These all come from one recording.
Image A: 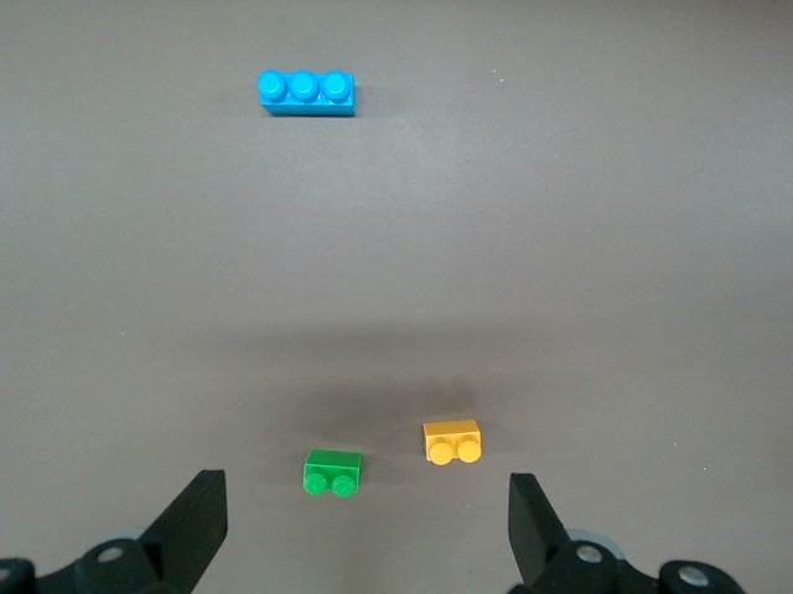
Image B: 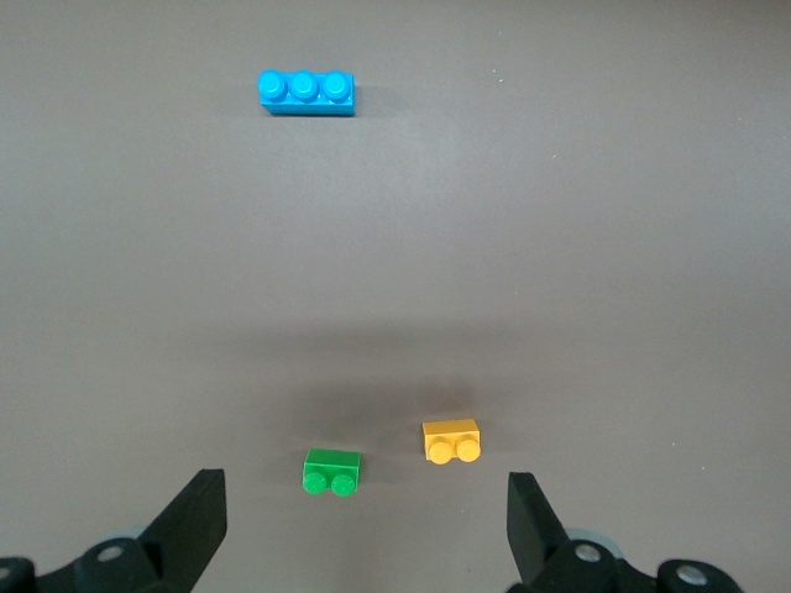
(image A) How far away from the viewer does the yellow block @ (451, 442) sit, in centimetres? about 54.3 cm
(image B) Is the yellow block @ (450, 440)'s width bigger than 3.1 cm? yes
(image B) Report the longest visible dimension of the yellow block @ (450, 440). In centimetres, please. about 6.4 cm
